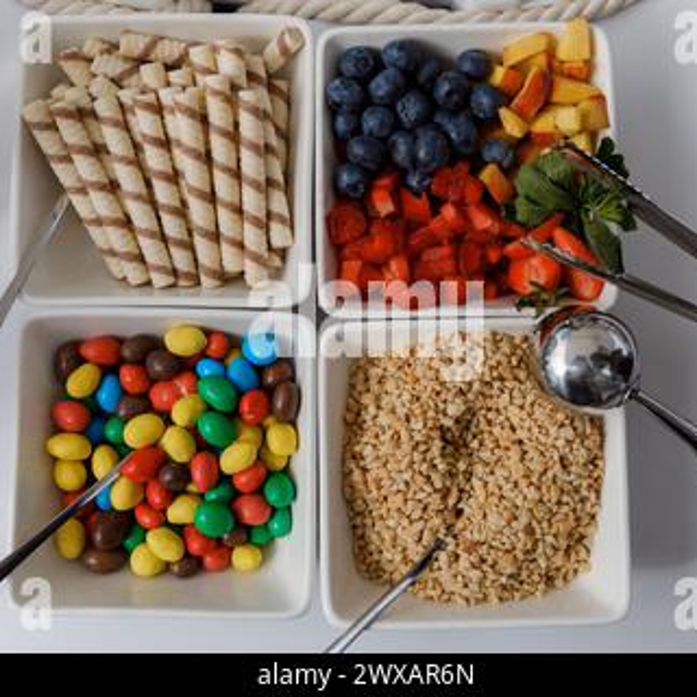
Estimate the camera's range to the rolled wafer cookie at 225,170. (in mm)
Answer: ~808 mm
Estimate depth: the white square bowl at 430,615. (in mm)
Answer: ~797 mm
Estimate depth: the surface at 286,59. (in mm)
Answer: ~825 mm
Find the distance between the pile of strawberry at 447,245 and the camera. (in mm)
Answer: ~812 mm
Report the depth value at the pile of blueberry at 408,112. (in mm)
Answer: ~815 mm
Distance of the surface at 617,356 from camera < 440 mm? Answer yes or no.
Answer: no
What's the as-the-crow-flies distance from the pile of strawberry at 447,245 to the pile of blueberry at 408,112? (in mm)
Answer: ~66 mm
